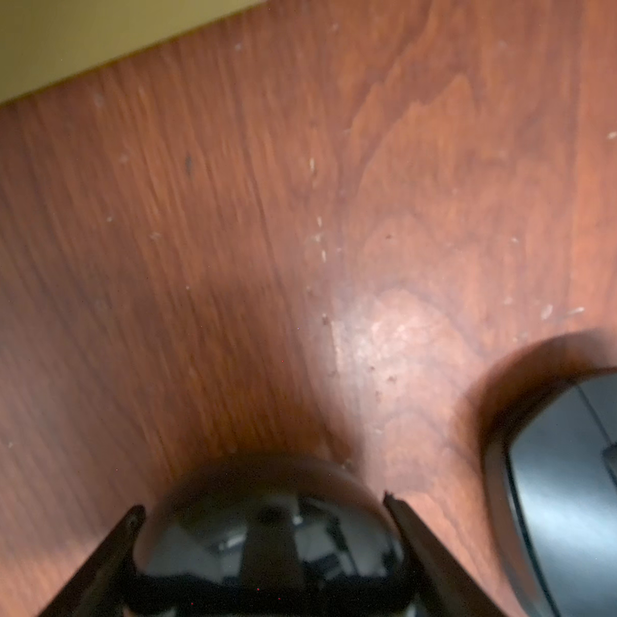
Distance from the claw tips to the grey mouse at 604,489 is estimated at 0.09 m.
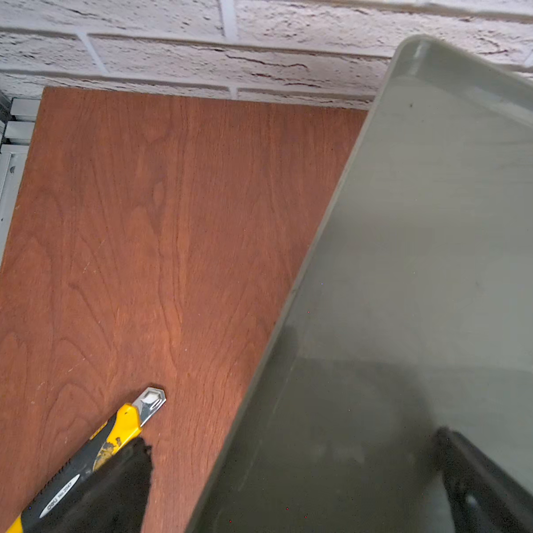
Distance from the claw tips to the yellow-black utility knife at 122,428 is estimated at 0.25 m.
